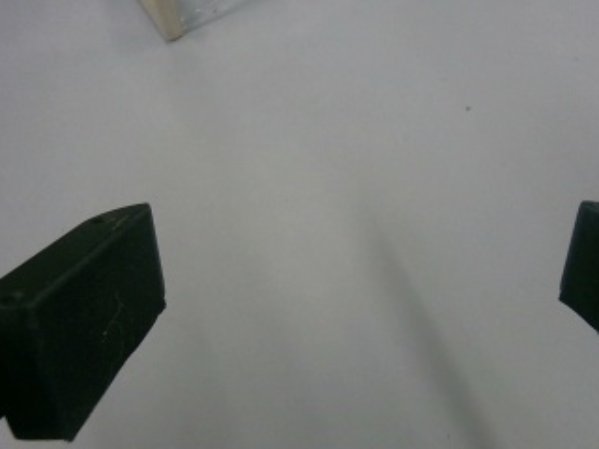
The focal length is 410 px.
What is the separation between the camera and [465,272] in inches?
7.01

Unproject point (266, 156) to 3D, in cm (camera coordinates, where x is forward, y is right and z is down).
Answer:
(21.6, -1.7, -3.6)

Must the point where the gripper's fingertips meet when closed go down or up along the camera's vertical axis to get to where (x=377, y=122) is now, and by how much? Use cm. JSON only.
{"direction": "up", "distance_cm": 6.0}

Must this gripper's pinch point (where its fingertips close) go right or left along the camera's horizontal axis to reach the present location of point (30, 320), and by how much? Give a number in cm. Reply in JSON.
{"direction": "left", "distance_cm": 5.3}

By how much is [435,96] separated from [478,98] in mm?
22

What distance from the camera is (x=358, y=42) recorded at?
23.4cm

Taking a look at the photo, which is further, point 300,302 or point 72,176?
point 72,176

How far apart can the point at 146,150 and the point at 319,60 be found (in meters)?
0.109

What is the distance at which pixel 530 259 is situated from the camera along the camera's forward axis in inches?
6.88

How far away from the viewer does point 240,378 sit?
17.8 cm

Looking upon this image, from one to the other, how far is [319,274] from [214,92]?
124 mm

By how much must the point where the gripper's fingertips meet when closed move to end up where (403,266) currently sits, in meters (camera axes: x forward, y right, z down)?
(0.072, 0.030, 0.013)

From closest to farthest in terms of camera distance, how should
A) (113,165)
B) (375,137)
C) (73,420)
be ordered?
(73,420) → (375,137) → (113,165)

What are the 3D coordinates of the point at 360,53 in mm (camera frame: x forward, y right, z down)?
(231, 35, -98)

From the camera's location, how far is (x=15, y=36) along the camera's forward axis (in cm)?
28.0

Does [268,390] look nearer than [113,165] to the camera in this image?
Yes

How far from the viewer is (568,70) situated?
20.5 centimetres

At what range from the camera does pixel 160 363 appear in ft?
0.613

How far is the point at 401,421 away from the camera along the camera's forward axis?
0.530 feet

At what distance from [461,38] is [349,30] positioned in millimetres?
65

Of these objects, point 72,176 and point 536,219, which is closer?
point 536,219

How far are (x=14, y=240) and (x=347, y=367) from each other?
0.604 ft

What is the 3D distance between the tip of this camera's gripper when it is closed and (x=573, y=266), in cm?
5.0

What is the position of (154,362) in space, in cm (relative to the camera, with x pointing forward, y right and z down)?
(18.7, -6.4, 6.2)

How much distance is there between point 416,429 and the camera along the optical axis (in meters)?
0.160

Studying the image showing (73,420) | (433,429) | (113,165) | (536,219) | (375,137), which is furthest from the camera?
(113,165)

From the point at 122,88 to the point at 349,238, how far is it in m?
0.165
